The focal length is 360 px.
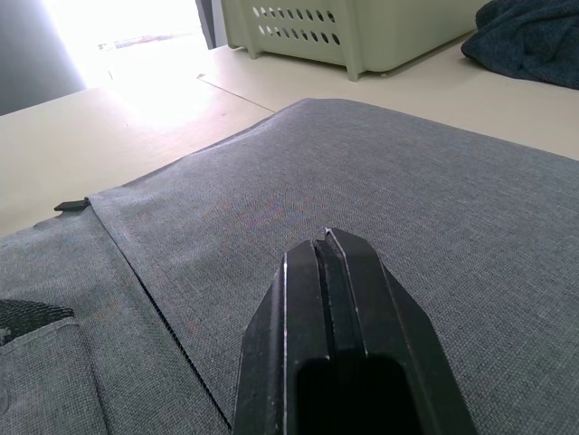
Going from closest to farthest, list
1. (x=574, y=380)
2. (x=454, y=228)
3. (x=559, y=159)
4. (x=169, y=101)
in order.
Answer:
(x=574, y=380) < (x=454, y=228) < (x=559, y=159) < (x=169, y=101)

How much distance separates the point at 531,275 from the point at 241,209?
11.1 cm

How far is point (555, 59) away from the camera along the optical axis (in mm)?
324

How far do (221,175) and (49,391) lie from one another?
0.397 ft

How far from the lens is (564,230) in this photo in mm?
122

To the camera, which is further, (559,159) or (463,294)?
(559,159)

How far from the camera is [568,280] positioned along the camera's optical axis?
4.14 inches

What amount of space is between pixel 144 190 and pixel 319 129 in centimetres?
11.0

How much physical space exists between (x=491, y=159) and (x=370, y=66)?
25.1 centimetres

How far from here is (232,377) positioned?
0.091 m

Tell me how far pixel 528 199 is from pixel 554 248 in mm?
29

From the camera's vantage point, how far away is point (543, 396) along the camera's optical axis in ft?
0.267

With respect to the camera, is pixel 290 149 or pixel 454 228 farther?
pixel 290 149

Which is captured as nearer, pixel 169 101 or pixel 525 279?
pixel 525 279

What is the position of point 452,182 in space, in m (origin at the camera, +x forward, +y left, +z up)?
(0.155, -0.072, 0.015)

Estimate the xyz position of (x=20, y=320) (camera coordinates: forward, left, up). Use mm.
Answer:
(119, 90, -35)

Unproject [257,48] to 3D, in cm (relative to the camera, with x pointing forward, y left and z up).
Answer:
(51.0, 4.4, 24.2)

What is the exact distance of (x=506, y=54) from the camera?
34.8 cm

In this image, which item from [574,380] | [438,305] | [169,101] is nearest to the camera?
[574,380]

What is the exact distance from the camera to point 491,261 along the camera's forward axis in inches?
4.52

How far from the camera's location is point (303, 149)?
203mm

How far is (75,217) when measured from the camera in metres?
0.185

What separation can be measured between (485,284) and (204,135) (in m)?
0.297
